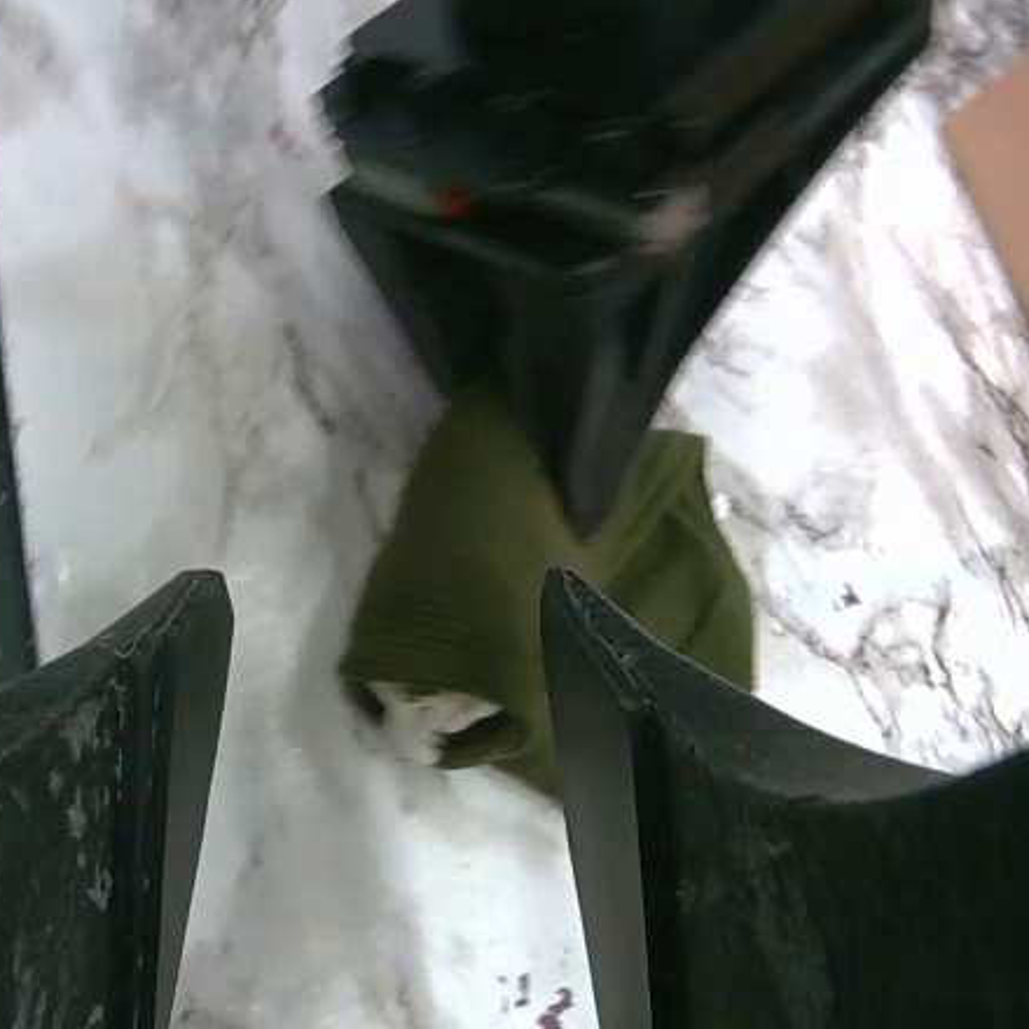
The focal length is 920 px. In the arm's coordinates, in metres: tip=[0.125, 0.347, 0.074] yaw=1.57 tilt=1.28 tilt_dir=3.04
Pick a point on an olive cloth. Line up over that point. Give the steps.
Olive cloth: at (443, 665)
Where the gripper would land: (306, 665)
Gap right in the image ≈ 0.018 m
Gap up in the image ≈ -0.006 m
Image right, in the arm's axes = (cos(yaw), sin(yaw)) = (cos(1.57), sin(1.57)) = (0.001, 1.000)
Image up, in the arm's axes = (-sin(yaw), cos(yaw)) = (-1.000, 0.001)
Move = gap right × image right + gap up × image up = 0.018 × (0.001, 1.000) + (-0.006) × (-1.000, 0.001) = (0.006, 0.018) m
New position = tip + move = (0.125, 0.347) + (0.006, 0.018) = (0.131, 0.365) m
Length of the move = √(0.006² + 0.018²) = 0.019 m
Lined up already (within 0.02 m)? 0.019 < 0.02, so yes
